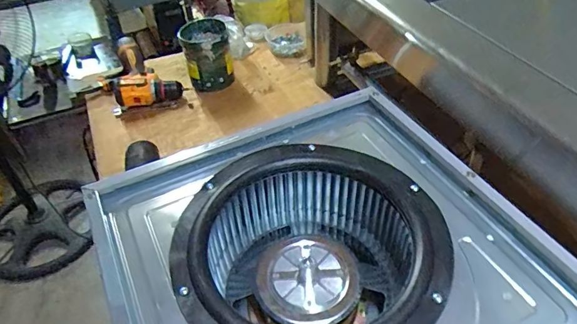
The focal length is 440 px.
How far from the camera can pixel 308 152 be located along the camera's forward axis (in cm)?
56.3

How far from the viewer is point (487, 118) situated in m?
0.670

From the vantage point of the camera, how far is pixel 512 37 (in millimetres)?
710

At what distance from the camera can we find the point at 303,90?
1001 millimetres

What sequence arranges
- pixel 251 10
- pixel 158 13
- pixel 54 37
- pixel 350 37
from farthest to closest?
pixel 54 37
pixel 158 13
pixel 251 10
pixel 350 37

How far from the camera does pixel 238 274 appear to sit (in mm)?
550

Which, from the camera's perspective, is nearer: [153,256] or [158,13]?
[153,256]

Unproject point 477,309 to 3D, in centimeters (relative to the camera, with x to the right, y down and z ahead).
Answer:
(17.2, 13.5, 39.9)

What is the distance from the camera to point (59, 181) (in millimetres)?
1760

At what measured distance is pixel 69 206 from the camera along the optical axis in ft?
5.505

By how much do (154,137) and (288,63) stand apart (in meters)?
0.378

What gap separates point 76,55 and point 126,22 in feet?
0.987

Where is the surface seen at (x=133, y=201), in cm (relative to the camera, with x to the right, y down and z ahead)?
(-18.5, 4.8, 52.6)

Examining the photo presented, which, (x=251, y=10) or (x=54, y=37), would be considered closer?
(x=251, y=10)

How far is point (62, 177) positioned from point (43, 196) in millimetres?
250

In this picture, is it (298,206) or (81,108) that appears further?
(81,108)

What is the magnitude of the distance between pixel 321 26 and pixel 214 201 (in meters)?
0.541

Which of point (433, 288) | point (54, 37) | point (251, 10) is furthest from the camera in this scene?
point (54, 37)

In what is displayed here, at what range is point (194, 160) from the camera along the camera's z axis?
21.67 inches

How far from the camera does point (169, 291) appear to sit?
1.425 ft

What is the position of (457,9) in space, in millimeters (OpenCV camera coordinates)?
(255, -231, 662)

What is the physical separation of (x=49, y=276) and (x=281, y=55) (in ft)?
3.642

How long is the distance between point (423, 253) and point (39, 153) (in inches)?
70.23
